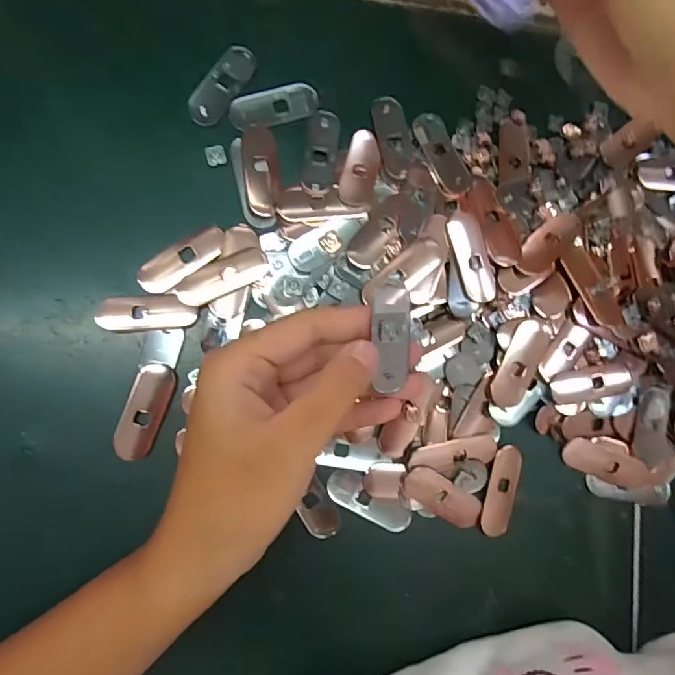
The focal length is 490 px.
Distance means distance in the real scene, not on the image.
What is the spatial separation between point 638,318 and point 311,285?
182 millimetres

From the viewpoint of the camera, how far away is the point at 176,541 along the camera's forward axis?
188mm

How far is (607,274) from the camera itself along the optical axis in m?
0.28

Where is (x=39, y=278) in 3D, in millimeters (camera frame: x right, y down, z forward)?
(-251, -49, 415)

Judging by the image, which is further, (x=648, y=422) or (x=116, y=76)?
(x=116, y=76)

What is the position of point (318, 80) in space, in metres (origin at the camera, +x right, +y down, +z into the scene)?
(-0.011, -0.147, 0.282)

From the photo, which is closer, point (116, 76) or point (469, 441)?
point (469, 441)

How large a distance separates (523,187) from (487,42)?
92 millimetres

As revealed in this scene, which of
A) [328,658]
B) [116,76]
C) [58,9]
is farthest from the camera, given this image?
[116,76]

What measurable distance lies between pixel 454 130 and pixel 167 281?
0.18 m

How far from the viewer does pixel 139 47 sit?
0.37 metres

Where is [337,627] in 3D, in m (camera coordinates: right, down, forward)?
(0.000, 0.162, 0.276)

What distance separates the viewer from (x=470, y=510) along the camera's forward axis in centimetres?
27.2

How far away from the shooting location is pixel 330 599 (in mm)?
279

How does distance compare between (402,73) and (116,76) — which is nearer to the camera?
(402,73)

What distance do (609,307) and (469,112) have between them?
13.7cm

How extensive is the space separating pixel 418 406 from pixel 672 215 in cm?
19.3

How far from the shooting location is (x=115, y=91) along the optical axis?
0.38 metres

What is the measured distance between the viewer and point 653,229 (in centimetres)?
29.1

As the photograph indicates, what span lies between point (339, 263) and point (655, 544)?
0.31 m

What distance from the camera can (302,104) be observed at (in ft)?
0.92

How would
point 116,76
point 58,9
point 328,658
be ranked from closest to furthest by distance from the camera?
point 328,658 → point 58,9 → point 116,76

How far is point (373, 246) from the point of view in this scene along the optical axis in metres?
0.27
